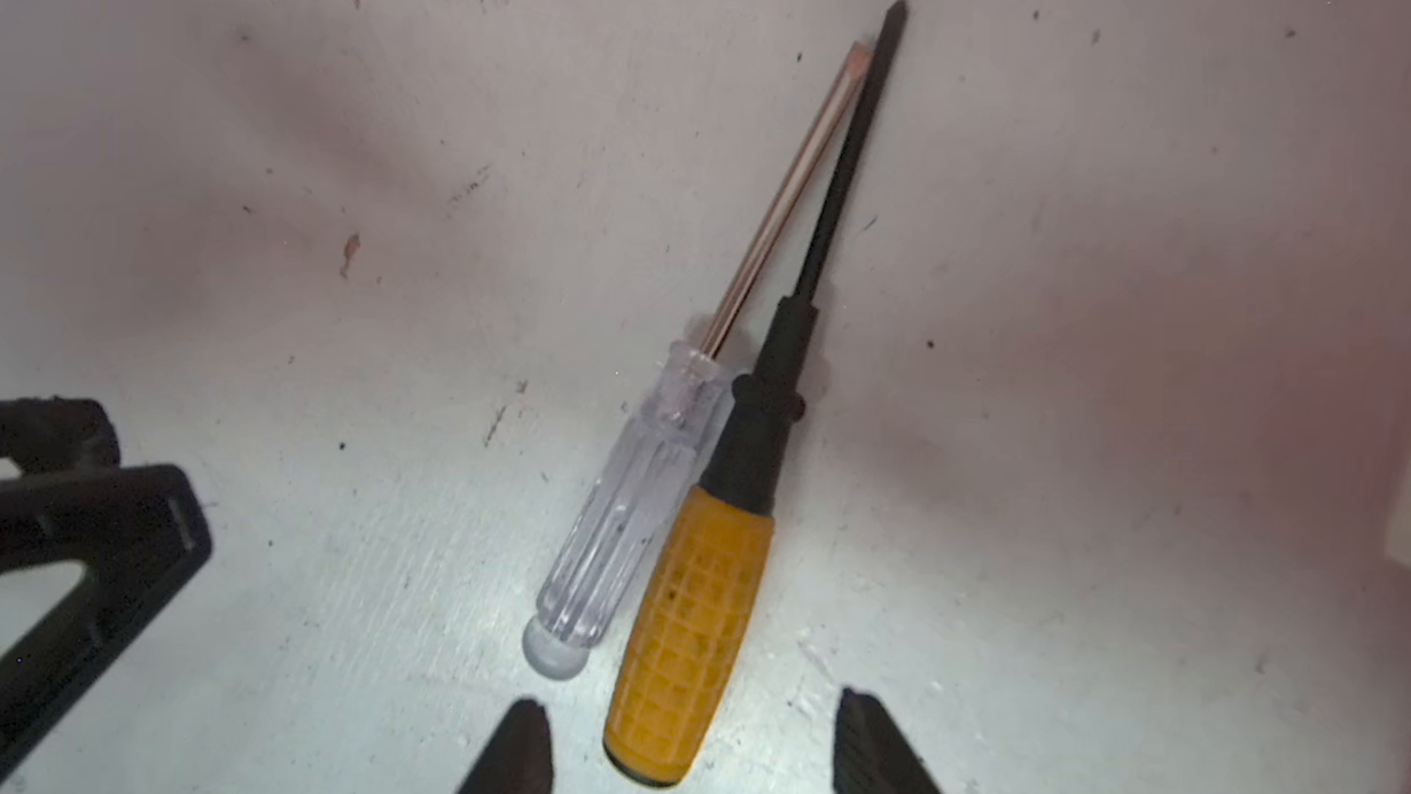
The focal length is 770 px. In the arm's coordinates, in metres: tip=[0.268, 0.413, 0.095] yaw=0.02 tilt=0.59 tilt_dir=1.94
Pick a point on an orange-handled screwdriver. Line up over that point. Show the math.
Orange-handled screwdriver: at (681, 651)
Where the gripper would land: (741, 595)
Error right in the picture ~ -0.012 m
Error up in the picture ~ -0.010 m
Picture right, in the arm's axes = (cos(yaw), sin(yaw)) = (cos(0.02), sin(0.02)) = (1.000, 0.020)
Picture up, in the arm's axes = (-sin(yaw), cos(yaw)) = (-0.020, 1.000)
Move = error right * picture right + error up * picture up = -0.012 * (1.000, 0.020) + (-0.010) * (-0.020, 1.000) = (-0.012, -0.010) m
Goal = tip + move = (0.268, 0.413) + (-0.012, -0.010) = (0.256, 0.403) m
Distance to move = sqrt((-0.012)**2 + (-0.010)**2) = 0.016 m
Lined up already (within 0.02 m)? 0.016 < 0.02, so yes
